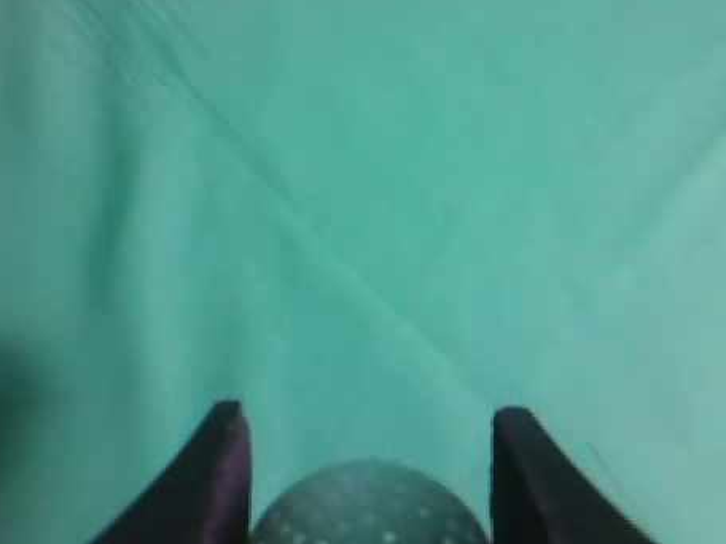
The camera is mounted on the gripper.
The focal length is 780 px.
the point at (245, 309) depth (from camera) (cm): 27.2
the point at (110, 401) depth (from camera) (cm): 26.8
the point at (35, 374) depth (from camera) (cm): 26.9
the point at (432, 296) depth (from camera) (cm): 27.3
